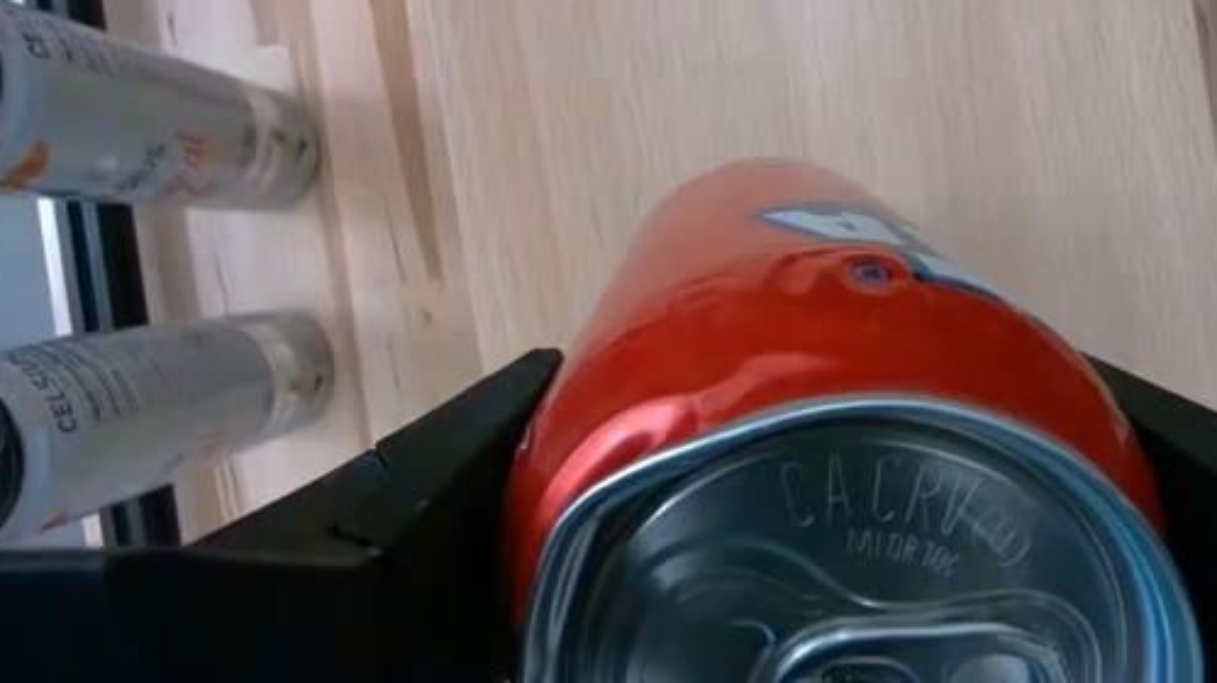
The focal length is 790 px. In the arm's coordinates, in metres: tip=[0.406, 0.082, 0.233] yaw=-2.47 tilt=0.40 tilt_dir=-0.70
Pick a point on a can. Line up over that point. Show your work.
Can: pixel (86, 118)
Going straight down, the gripper lands at: (802, 388)
Error right in the image ≈ -0.210 m
Error up in the image ≈ 0.065 m
Image right, in the arm's axes = (cos(yaw), sin(yaw)) = (cos(-2.47), sin(-2.47)) = (-0.783, -0.622)
Image up, in the arm's axes = (-sin(yaw), cos(yaw)) = (0.622, -0.783)
Move = error right × image right + error up × image up = -0.210 × (-0.783, -0.622) + 0.065 × (0.622, -0.783) = (0.205, 0.080) m
New position = tip + move = (0.406, 0.082) + (0.205, 0.080) = (0.611, 0.162) m
Distance to move = √(0.205² + 0.080²) = 0.220 m
Lined up before moving (within 0.02 m)? 0.220 ≥ 0.02, so no
